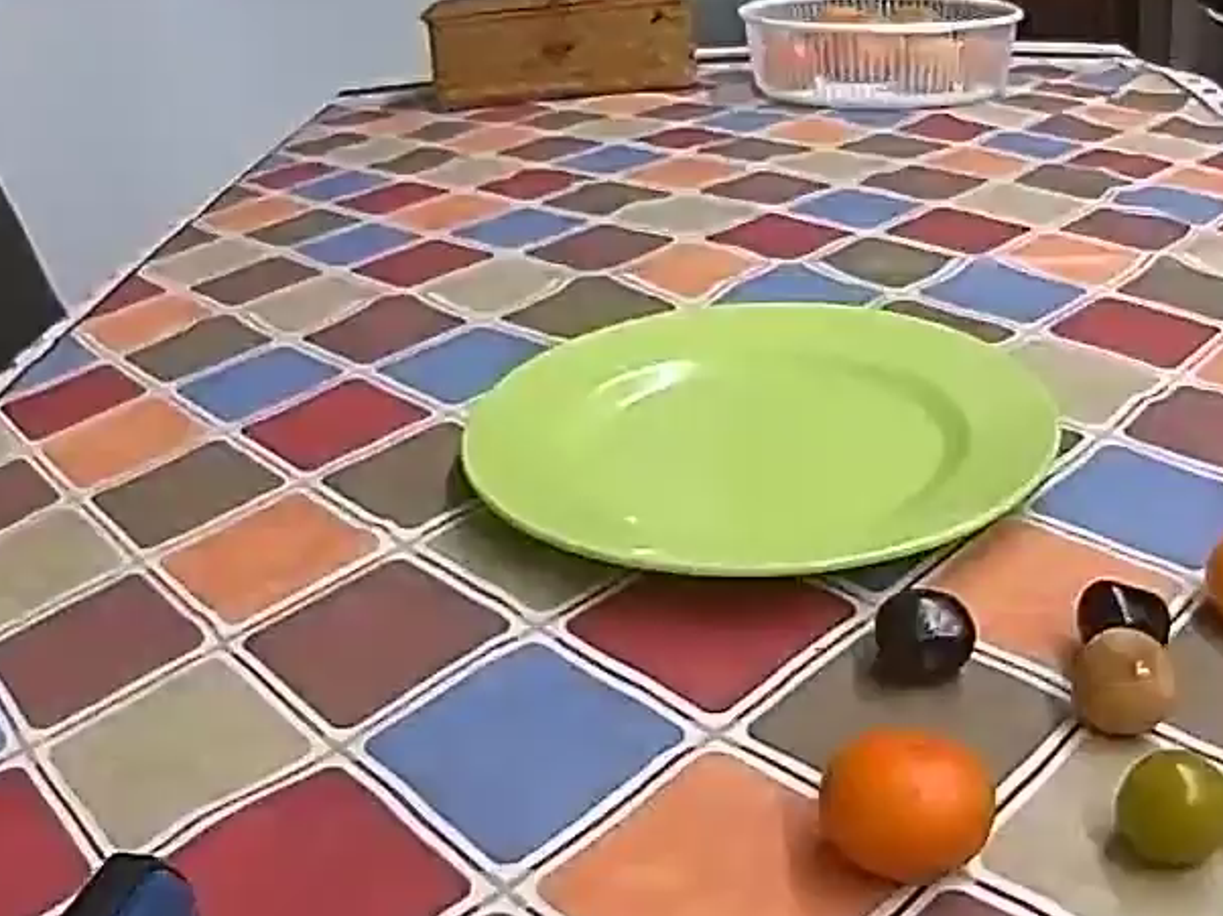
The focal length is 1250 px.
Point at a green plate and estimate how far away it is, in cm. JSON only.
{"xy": [734, 437], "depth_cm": 47.8}
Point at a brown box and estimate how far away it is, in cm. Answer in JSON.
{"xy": [577, 33], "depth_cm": 110.5}
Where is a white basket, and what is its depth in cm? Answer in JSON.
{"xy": [858, 51], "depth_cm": 100.5}
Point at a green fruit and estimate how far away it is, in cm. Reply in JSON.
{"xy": [1175, 803], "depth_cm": 27.4}
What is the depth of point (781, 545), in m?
0.40
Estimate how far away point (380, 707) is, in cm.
35.0
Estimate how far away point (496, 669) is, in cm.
36.4
